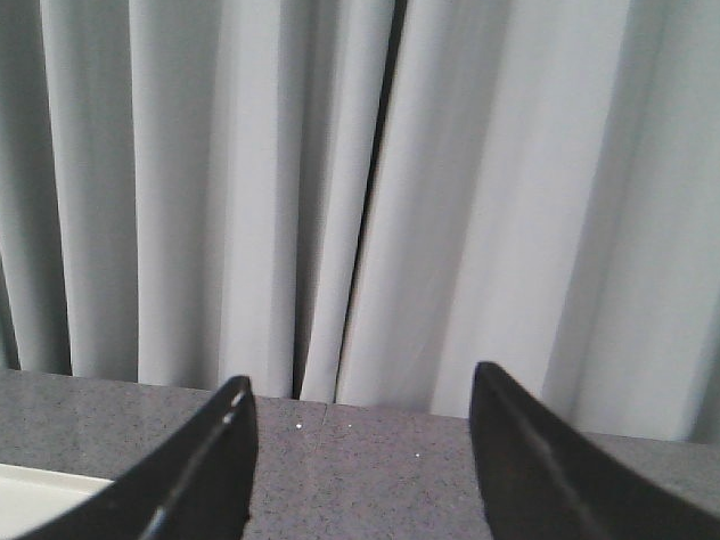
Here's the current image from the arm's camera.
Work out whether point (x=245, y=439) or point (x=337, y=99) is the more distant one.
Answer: point (x=337, y=99)
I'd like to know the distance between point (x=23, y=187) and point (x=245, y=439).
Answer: 0.659 m
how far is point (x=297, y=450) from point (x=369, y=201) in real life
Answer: 0.272 m
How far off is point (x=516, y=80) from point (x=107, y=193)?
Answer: 0.471 m
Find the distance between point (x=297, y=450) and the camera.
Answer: 0.586 m
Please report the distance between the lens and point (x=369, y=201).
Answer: 0.603 m
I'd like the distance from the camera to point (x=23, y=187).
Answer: 0.637 m
